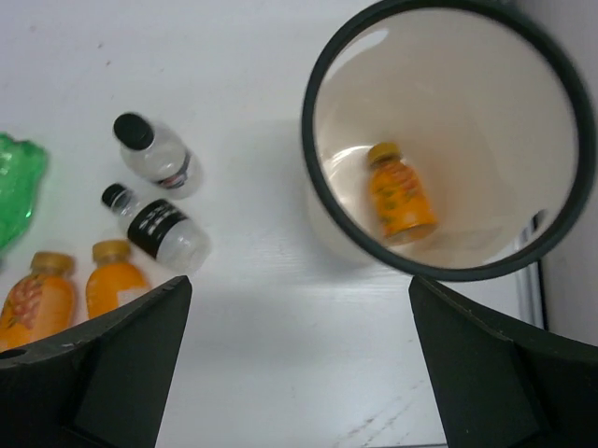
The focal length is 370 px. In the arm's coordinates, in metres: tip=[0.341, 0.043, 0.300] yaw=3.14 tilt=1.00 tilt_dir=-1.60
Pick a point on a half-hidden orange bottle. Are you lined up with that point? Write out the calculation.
Half-hidden orange bottle: pixel (117, 282)
Spot straight below the gripper: (290, 284)
Error right in the image ~ -0.186 m
Error up in the image ~ 0.004 m
Image right, in the arm's axes = (cos(yaw), sin(yaw)) = (cos(3.14), sin(3.14)) = (-1.000, 0.002)
Image up, in the arm's axes = (-sin(yaw), cos(yaw)) = (-0.002, -1.000)
Move = error right * image right + error up * image up = -0.186 * (-1.000, 0.002) + 0.004 * (-0.002, -1.000) = (0.186, -0.004) m
Goal = tip + move = (0.341, 0.043) + (0.186, -0.004) = (0.527, 0.039) m
Distance to move = sqrt(0.186**2 + (-0.004)**2) = 0.186 m
Lined up (within 0.02 m)? 0.186 >= 0.02, so no
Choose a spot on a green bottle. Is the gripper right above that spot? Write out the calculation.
Green bottle: pixel (23, 159)
Spot straight below the gripper: (290, 284)
Error right in the image ~ -0.306 m
Error up in the image ~ 0.145 m
Image right, in the arm's axes = (cos(yaw), sin(yaw)) = (cos(3.14), sin(3.14)) = (-1.000, 0.002)
Image up, in the arm's axes = (-sin(yaw), cos(yaw)) = (-0.002, -1.000)
Move = error right * image right + error up * image up = -0.306 * (-1.000, 0.002) + 0.145 * (-0.002, -1.000) = (0.306, -0.146) m
Goal = tip + move = (0.341, 0.043) + (0.306, -0.146) = (0.647, -0.103) m
Distance to move = sqrt(0.306**2 + (-0.146)**2) = 0.339 m
Lined up (within 0.02 m)? 0.339 >= 0.02, so no
